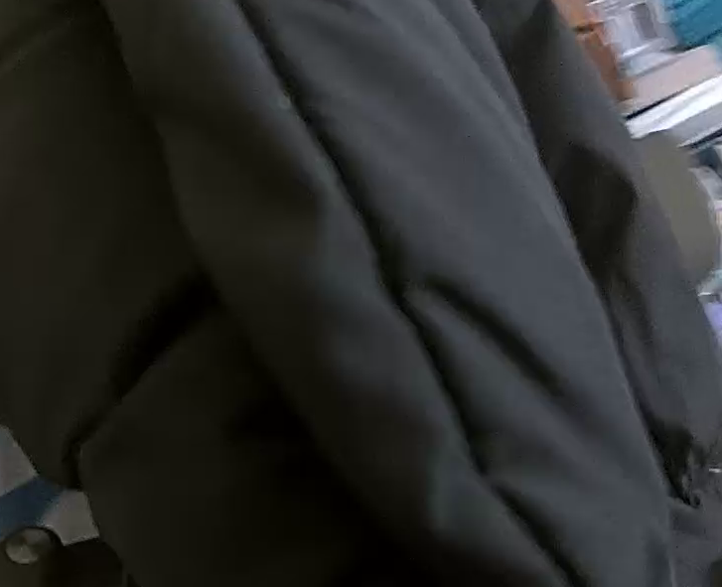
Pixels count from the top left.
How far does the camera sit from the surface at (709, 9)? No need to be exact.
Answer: 194 centimetres.
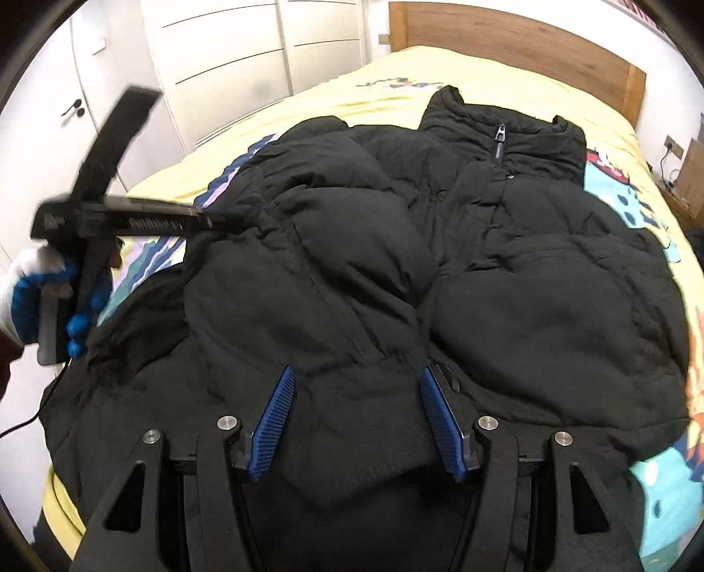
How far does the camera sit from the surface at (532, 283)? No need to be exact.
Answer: 12 centimetres.
